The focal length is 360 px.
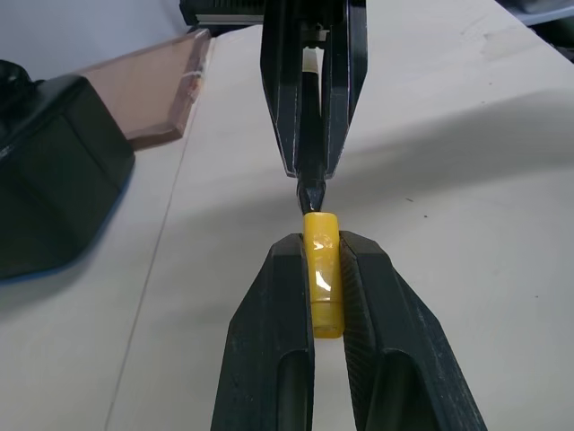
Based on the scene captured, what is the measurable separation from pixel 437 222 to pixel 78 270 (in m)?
0.304

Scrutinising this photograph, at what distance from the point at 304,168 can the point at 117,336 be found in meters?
0.221

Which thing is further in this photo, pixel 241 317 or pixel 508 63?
pixel 508 63

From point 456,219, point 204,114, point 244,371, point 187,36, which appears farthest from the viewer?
point 187,36

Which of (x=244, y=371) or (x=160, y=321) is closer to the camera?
(x=244, y=371)

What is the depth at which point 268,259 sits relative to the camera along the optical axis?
81 millimetres

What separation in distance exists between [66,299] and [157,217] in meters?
0.102

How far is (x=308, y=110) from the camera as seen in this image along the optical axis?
0.119 meters

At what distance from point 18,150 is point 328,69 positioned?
0.261m

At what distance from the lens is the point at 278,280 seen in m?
0.072

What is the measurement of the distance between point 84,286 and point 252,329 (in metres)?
0.291

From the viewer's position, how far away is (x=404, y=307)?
6.6 cm

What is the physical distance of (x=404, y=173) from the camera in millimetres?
282

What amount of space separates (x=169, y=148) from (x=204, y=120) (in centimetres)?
5.7

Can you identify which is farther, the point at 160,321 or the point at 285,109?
the point at 160,321

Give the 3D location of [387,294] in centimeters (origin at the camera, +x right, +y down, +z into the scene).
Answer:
(1.9, 1.5, 6.8)

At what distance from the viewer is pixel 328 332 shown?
0.083 meters

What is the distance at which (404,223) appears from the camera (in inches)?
9.94

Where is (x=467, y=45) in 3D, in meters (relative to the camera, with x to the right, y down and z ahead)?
(0.198, -0.189, 0.384)

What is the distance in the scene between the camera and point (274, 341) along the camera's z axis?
2.38 inches

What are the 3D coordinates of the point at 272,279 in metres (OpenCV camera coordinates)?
(-0.003, 0.013, 0.073)

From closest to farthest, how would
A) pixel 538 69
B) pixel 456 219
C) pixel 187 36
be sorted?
pixel 456 219 < pixel 538 69 < pixel 187 36

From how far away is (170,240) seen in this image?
310mm
